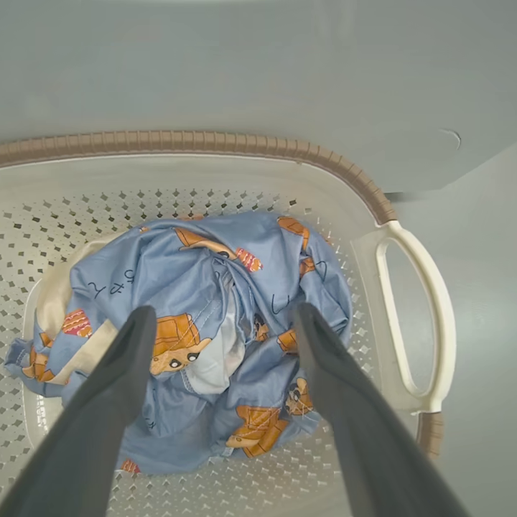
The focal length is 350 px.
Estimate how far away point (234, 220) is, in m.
0.261
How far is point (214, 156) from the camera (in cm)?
21.6
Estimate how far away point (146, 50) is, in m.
0.144
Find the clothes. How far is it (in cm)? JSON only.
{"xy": [197, 266], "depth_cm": 24.1}
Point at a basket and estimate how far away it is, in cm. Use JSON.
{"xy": [133, 141], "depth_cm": 20.2}
